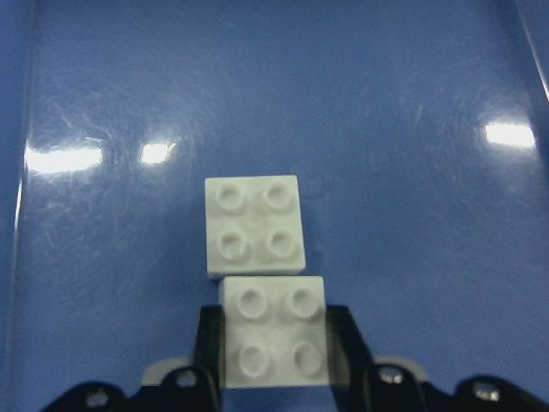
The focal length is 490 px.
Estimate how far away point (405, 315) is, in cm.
17.2
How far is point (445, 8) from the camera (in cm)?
22.0
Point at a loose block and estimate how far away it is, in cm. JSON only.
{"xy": [255, 237], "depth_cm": 15.8}
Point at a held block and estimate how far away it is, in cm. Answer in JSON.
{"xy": [275, 330], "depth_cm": 14.7}
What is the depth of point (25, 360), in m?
0.160
